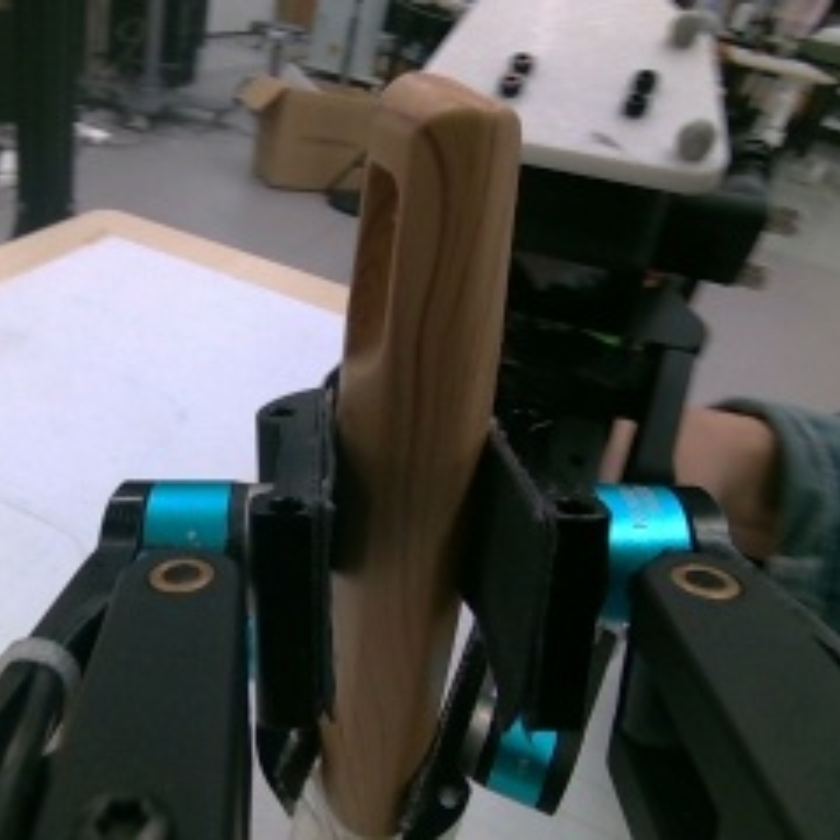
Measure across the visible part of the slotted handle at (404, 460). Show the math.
Physical size ~ 1.6 cm
Edge pixels: (340, 453), (475, 469)
Apparent size = sqrt((475 - 340)**2 + (469 - 453)**2) = 136 px
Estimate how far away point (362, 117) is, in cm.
290.7
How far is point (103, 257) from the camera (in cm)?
63.6
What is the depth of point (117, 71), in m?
3.448
